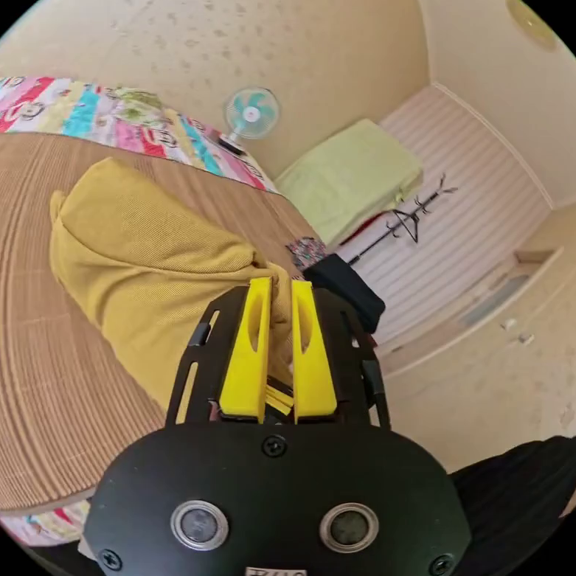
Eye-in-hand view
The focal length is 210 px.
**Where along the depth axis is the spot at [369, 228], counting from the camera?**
approximately 229.8 cm

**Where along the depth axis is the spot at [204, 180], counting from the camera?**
approximately 73.3 cm

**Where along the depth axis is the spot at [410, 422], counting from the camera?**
approximately 89.5 cm

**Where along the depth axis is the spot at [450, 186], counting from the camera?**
approximately 188.7 cm

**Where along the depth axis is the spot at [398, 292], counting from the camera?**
approximately 233.1 cm

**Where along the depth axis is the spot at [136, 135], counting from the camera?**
approximately 56.5 cm

